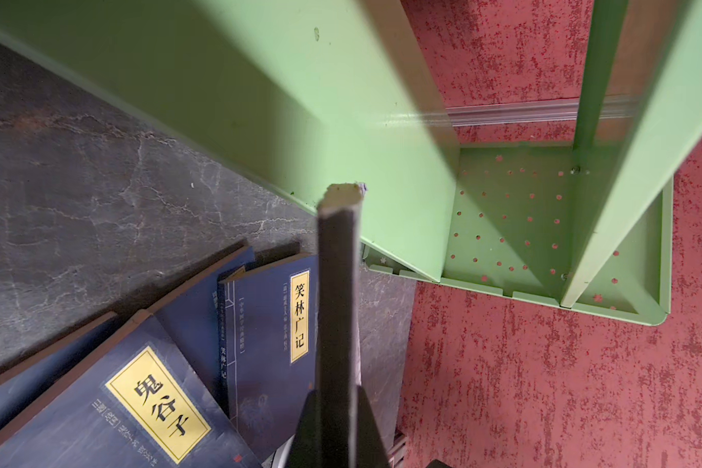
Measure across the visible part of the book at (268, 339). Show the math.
Actual span ≈ 18.6 cm
Opposite edges: (268, 264), (268, 456)
Apparent span = 456 - 264 = 192 px
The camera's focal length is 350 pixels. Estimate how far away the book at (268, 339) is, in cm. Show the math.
Depth = focal length × actual span / apparent span = 350 × 18.6 / 192 = 33.9 cm
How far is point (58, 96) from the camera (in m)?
0.20
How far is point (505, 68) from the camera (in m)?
0.68
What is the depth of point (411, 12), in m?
0.59
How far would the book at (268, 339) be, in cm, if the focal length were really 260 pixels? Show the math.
Depth = focal length × actual span / apparent span = 260 × 18.6 / 192 = 25.2 cm
